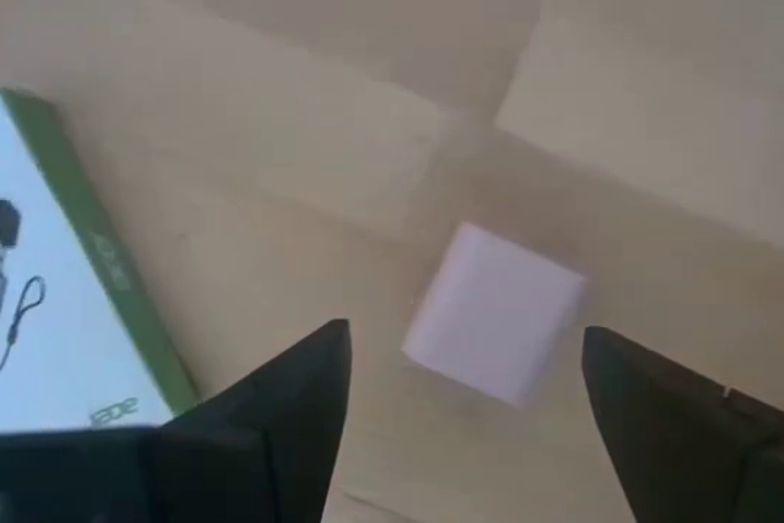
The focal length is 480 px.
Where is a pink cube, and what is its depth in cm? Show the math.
Pixel: (497, 314)
Edges: (463, 383), (527, 250)
Size in the image = √((527 − 463)² + (383 − 250)²) = 148 px
Real size ≈ 4.2 cm
Depth = focal length × real size / size in the image = 480 × 4.2 / 148 = 13.6 cm
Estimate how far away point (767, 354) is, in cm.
15.7
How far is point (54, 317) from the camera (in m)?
0.151
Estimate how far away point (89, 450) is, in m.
0.034
